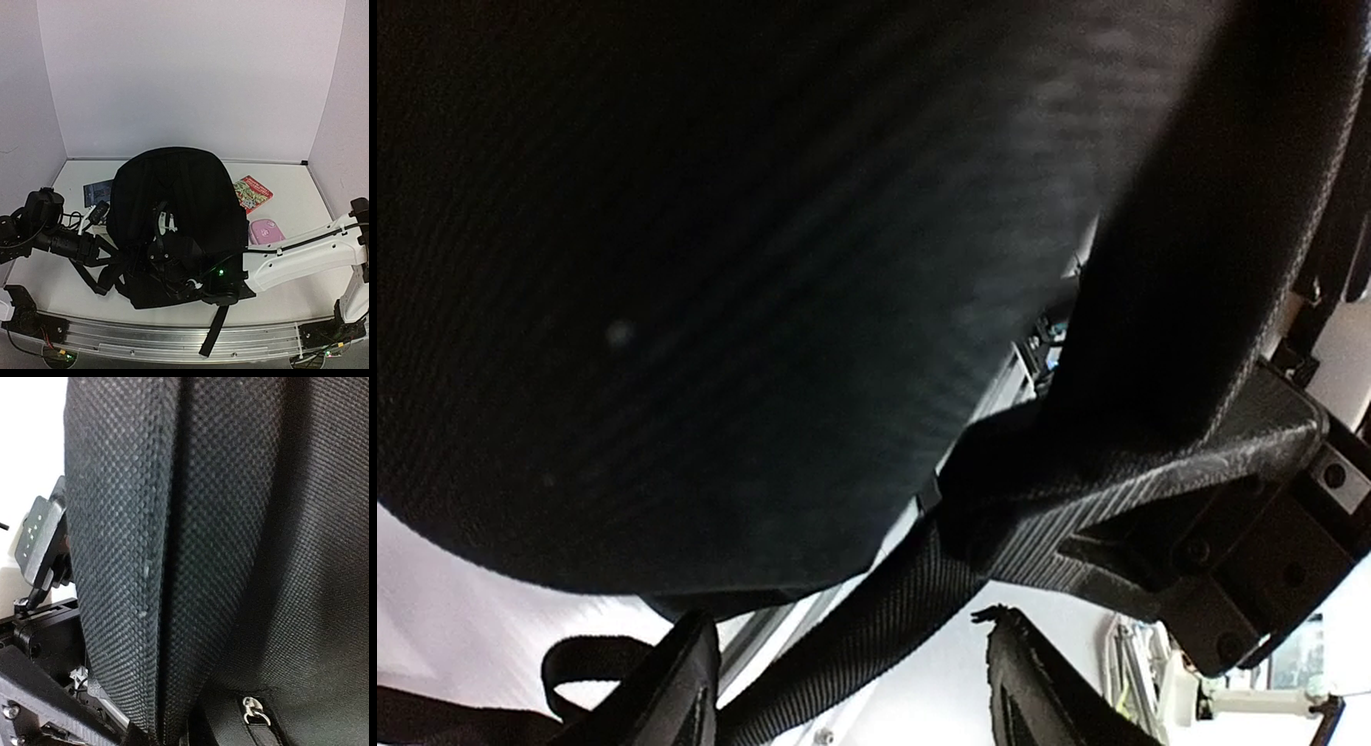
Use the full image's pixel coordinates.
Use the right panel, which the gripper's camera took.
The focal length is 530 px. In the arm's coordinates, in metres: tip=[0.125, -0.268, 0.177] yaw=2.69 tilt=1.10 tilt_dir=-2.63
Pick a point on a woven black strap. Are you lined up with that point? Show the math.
Woven black strap: pixel (874, 612)
Going straight down, the gripper lands at: (862, 631)
Error right in the image ≈ -0.007 m (measured in the arm's xy plane; from this camera angle, the point appears right of the landing spot)
Error up in the image ≈ 0.005 m
Image right, in the arm's axes = (cos(yaw), sin(yaw)) = (cos(2.69), sin(2.69)) = (-0.900, 0.436)
Image up, in the arm's axes = (-sin(yaw), cos(yaw)) = (-0.436, -0.900)
Move = error right × image right + error up × image up = -0.007 × (-0.900, 0.436) + 0.005 × (-0.436, -0.900) = (0.004, -0.008) m
New position = tip + move = (0.125, -0.268) + (0.004, -0.008) = (0.129, -0.276) m
Length of the move = √(0.004² + (-0.008)²) = 0.009 m
Lined up (within 0.02 m)? 0.009 < 0.02, so yes
